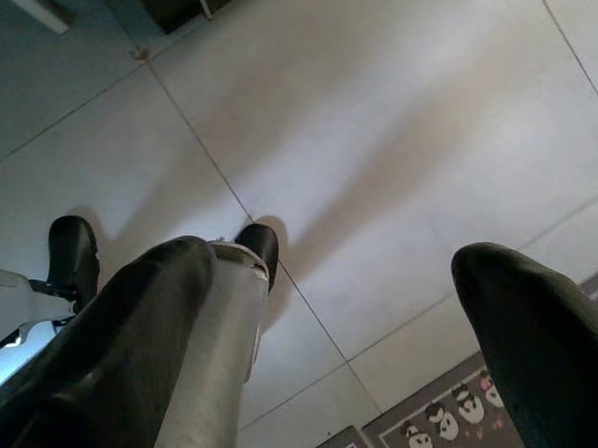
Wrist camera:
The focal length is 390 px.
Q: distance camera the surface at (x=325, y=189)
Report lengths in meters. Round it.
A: That's 0.60 meters.
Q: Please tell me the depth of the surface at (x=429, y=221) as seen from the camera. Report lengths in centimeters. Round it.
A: 62 centimeters, roughly.
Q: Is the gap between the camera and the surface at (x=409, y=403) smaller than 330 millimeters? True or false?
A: false
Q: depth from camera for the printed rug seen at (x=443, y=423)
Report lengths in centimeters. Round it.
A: It's 62 centimeters away.
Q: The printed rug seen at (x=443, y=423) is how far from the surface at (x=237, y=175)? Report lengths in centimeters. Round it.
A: About 51 centimeters, straight-line.
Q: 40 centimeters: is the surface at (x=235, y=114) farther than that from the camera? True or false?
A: true
